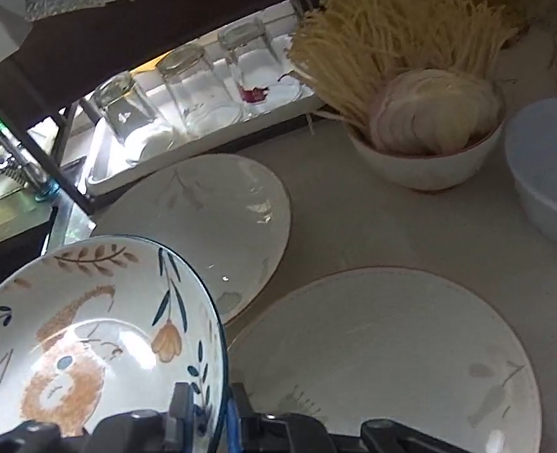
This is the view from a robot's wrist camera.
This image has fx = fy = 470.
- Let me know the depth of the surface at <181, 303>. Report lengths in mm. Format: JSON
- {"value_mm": 176}
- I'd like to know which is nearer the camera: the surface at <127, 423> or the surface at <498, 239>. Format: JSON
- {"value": "surface at <127, 423>"}
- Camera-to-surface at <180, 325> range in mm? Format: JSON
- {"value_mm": 175}
